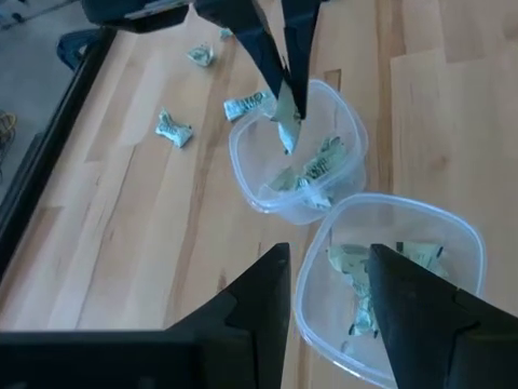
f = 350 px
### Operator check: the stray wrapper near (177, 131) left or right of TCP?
The answer is left.

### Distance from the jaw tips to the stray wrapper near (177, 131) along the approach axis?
252 millimetres.

